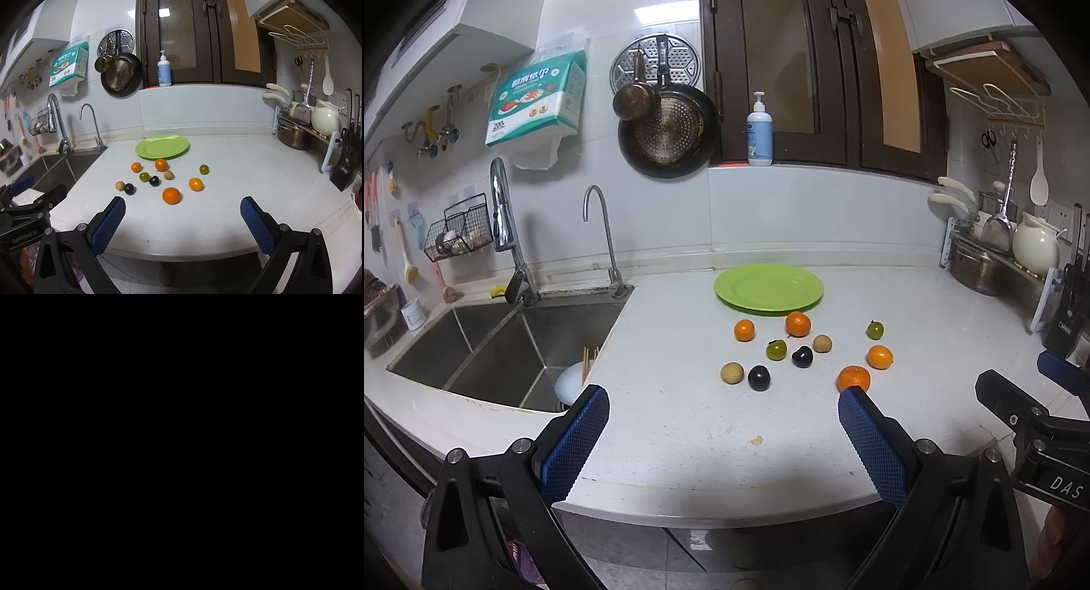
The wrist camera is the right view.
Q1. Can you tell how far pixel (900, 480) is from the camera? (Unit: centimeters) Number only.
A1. 5.6

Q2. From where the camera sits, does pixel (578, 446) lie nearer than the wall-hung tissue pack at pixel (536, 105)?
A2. Yes.

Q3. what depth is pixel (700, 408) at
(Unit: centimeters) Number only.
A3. 30.6

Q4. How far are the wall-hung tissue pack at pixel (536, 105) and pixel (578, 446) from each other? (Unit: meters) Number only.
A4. 0.656

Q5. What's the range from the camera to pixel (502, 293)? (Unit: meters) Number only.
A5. 0.634

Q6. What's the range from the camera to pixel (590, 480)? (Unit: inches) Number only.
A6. 8.5

